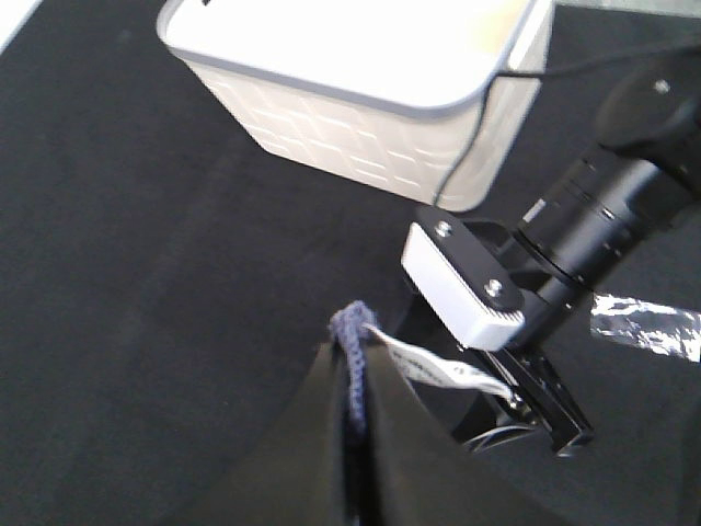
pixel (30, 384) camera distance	0.541 m
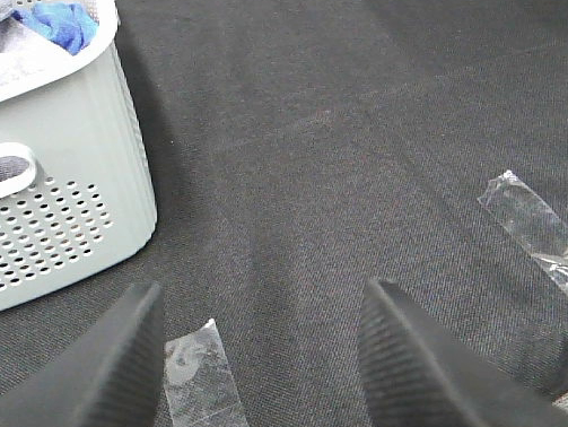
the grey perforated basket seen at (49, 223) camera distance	0.364 m
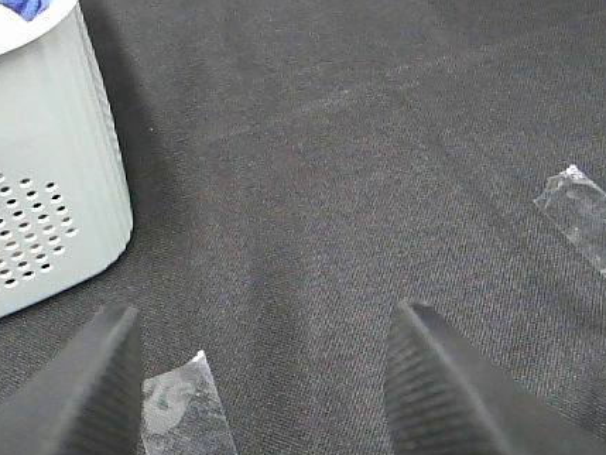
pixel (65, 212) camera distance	0.379 m
